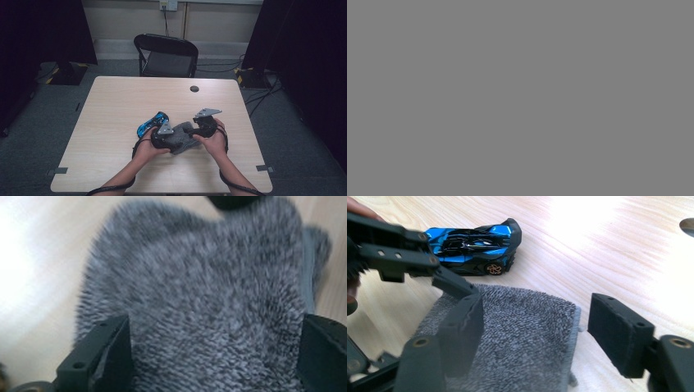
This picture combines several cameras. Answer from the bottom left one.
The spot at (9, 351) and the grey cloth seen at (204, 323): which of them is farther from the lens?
The spot at (9, 351)
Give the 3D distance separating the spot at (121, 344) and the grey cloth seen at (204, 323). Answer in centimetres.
3.6 cm
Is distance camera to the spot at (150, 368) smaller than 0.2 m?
Yes
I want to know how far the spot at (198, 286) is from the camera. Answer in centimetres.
11.5 cm
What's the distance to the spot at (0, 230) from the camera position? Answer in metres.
0.204 m
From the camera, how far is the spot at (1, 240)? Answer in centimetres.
19.6 cm
